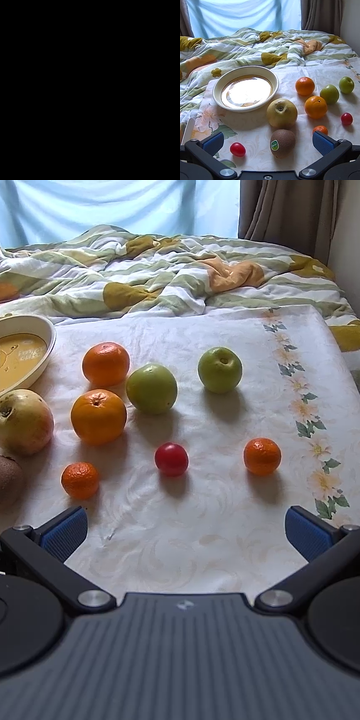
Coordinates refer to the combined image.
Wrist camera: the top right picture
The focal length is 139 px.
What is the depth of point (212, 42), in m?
0.972
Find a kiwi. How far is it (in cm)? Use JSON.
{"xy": [283, 143], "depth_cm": 25.1}
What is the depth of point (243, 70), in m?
0.454
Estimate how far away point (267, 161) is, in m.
0.265
